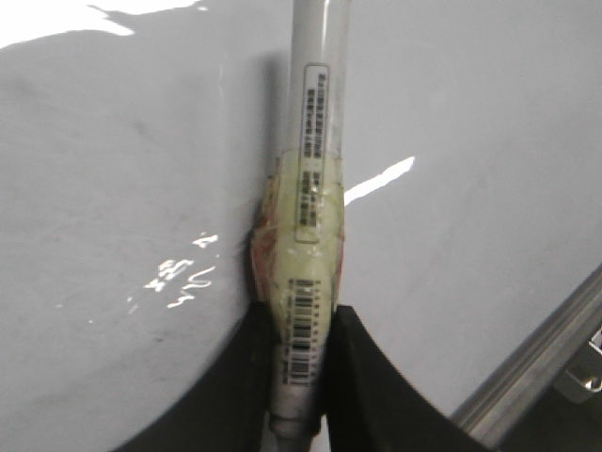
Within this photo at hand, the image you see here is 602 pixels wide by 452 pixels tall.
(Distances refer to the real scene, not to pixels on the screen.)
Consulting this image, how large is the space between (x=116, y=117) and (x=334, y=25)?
5.2 cm

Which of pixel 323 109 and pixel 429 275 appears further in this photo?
pixel 429 275

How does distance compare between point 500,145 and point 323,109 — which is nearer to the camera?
point 323,109

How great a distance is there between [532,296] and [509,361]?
0.031 metres

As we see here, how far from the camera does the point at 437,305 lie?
161mm

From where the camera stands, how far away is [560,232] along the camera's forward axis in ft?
0.708

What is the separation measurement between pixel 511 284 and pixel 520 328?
1.8 cm

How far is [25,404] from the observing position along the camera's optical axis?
94 mm

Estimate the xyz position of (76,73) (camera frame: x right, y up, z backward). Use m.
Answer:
(-0.048, 0.028, -0.100)

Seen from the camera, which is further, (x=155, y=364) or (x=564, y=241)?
(x=564, y=241)

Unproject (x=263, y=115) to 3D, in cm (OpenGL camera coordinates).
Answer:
(-1.0, 2.4, -12.3)

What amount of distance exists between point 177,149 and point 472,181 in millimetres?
117

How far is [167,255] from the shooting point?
11.0cm

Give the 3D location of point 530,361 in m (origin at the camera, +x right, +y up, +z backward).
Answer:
(0.091, -0.061, -0.187)

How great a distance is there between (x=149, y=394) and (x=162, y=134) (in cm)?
6.0

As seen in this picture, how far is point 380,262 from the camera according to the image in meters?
0.145

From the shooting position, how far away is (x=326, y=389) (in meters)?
0.101

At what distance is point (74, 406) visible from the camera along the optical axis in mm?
99

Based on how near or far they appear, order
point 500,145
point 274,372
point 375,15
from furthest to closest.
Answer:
point 500,145 > point 375,15 > point 274,372

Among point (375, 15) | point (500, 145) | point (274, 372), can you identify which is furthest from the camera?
point (500, 145)

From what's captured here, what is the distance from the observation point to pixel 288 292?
3.91 inches

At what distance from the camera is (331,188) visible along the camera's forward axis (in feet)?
0.335

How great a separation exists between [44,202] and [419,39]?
12.7cm
